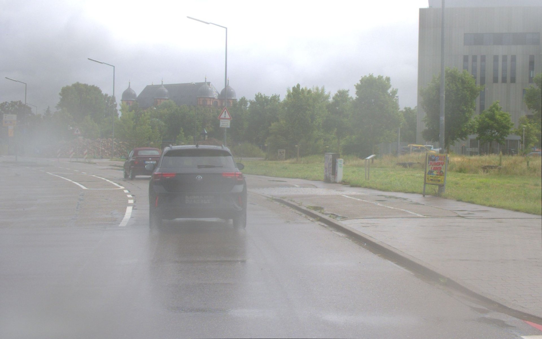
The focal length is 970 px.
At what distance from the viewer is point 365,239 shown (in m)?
15.6

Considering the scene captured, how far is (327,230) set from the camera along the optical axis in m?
17.6

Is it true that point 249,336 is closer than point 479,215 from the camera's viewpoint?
Yes

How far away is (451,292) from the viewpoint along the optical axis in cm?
1034

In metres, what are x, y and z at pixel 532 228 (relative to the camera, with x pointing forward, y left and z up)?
(16.75, -4.56, -1.07)

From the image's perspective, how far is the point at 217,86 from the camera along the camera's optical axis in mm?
56452

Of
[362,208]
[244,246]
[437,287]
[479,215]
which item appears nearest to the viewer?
[437,287]

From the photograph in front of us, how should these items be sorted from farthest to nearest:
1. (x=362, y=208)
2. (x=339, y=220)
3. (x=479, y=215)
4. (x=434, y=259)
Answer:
(x=362, y=208), (x=479, y=215), (x=339, y=220), (x=434, y=259)

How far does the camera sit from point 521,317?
870 centimetres

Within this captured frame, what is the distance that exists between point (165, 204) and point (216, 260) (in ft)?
4.25

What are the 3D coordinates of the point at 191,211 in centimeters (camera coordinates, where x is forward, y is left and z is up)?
(1647, 133, -77)

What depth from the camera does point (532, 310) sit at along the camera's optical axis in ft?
30.0

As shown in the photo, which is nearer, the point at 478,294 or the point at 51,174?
the point at 478,294

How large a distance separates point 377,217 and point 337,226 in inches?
44.4

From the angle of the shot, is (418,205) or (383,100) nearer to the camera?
(418,205)

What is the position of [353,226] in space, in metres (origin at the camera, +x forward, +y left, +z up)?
(17.52, -1.52, -1.08)

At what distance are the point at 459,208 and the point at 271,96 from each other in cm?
3481

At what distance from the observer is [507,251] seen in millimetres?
13204

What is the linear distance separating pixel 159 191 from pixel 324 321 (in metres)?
8.38

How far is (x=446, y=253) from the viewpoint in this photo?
1306 cm

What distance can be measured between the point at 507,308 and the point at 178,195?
8.21m

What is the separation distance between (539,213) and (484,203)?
343 centimetres

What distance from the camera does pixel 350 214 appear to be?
67.0ft
